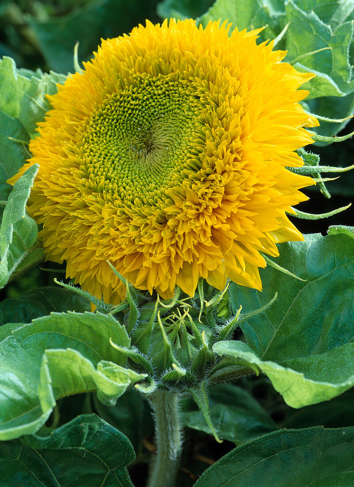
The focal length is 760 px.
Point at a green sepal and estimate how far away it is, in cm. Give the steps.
Pixel: (203, 405)
Endpoints: (195, 385), (218, 442)
Size in pixels = sqrt((218 - 195)**2 + (442 - 385)**2) = 61 px
Real size ~ 2.8 cm
Depth = focal length * real size / size in pixels = 760 * 2.8 / 61 = 34.9 cm
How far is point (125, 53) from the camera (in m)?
0.40
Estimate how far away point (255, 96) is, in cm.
35.5
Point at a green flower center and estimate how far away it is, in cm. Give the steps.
Pixel: (141, 137)
Endpoints: (95, 191), (187, 83)
Size in pixels = sqrt((187 - 95)**2 + (191 - 83)**2) = 142 px
Real size ~ 7.3 cm
Depth = focal length * real size / size in pixels = 760 * 7.3 / 142 = 39.1 cm
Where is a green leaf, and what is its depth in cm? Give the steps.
Pixel: (229, 415)
Endpoints: (181, 406), (275, 423)
Size in pixels = sqrt((275 - 181)**2 + (423 - 406)**2) = 96 px
Real size ~ 5.6 cm
Depth = focal length * real size / size in pixels = 760 * 5.6 / 96 = 44.3 cm
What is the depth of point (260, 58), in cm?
36.5
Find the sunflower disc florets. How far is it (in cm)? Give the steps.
Pixel: (171, 161)
Endpoints: (59, 261), (283, 56)
Size in pixels = sqrt((283 - 59)**2 + (261 - 56)**2) = 304 px
Real size ~ 14.8 cm
Depth = focal length * real size / size in pixels = 760 * 14.8 / 304 = 37.0 cm
